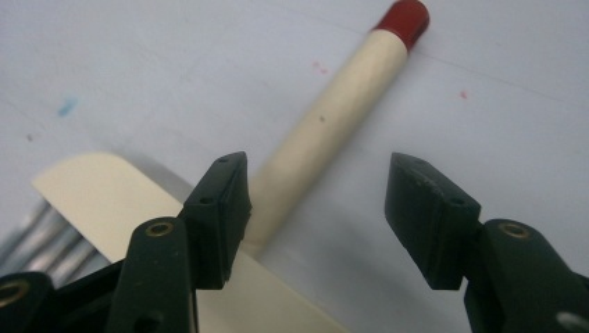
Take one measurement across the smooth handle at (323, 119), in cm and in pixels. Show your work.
Physical size ≈ 2.2 cm
Opposite edges: (310, 109), (347, 138)
Size in pixels = √((347 - 310)² + (138 - 109)²) = 47 px
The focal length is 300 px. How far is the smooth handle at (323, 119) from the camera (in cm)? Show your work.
Depth = focal length × physical size / size in pixels = 300 × 2.2 / 47 = 14.0 cm
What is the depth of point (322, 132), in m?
0.132
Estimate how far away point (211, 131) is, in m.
0.150
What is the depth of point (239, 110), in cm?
15.4
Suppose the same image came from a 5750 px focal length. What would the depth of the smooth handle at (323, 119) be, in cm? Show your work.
Depth = focal length × physical size / size in pixels = 5750 × 2.2 / 47 = 269.1 cm
